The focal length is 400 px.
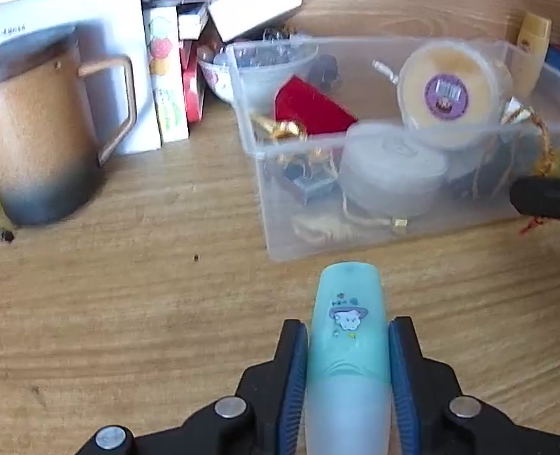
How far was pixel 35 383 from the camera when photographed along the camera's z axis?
0.523ft

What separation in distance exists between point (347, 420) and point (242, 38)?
30.8cm

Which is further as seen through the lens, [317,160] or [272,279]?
[272,279]

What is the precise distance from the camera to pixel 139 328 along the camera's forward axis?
186 mm

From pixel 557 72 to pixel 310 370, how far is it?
0.305m

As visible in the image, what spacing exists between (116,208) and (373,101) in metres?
0.223

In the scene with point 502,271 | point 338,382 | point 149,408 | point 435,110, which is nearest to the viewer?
point 338,382

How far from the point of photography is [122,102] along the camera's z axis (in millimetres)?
269

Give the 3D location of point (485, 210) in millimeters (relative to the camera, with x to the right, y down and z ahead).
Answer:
(123, -11, 221)

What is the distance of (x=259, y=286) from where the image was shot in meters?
0.204

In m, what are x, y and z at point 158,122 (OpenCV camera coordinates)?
(-0.100, -0.084, 0.307)

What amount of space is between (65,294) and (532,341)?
9.81 inches

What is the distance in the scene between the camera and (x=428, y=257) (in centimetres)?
21.3

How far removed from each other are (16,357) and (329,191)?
0.604 ft

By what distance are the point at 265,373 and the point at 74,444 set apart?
0.375ft

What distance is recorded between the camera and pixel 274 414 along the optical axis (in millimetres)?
77

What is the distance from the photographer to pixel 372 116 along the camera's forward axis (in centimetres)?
33.6

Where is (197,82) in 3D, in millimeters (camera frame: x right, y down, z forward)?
(-69, -115, 305)

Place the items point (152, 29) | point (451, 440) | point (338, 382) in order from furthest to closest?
1. point (152, 29)
2. point (338, 382)
3. point (451, 440)

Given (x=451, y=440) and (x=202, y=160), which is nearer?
(x=451, y=440)

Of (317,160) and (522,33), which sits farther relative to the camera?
(522,33)

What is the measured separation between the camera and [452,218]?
0.221 m

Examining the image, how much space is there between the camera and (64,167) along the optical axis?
0.758ft
